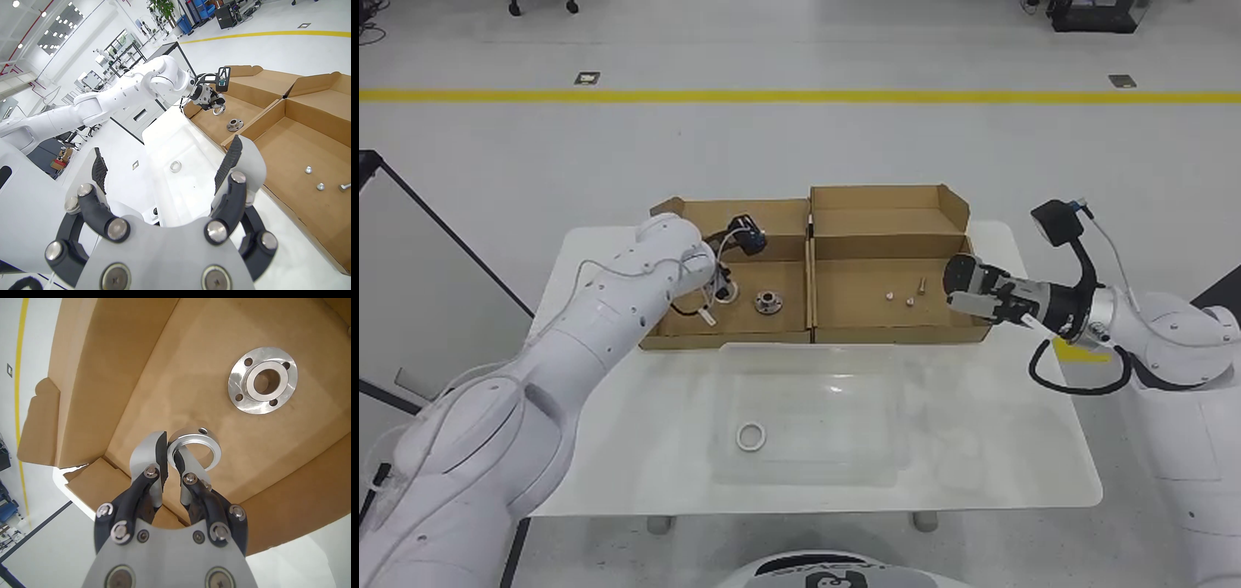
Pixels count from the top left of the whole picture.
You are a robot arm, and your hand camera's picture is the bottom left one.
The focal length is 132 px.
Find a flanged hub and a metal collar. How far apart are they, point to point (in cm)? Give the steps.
Flanged hub: at (238, 388), depth ≈ 11.9 cm
Metal collar: at (192, 434), depth ≈ 10.4 cm
Gap in the image plane ≈ 6.3 cm
Depth gap = 11.9 - 10.4 = 1.5 cm
Straight-line distance = sqrt(gap in the image plane^2 + depth gap^2) = sqrt(6.3^2 + 1.5^2) = 6.5 cm
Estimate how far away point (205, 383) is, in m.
0.134
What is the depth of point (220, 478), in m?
0.167
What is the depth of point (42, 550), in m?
0.397
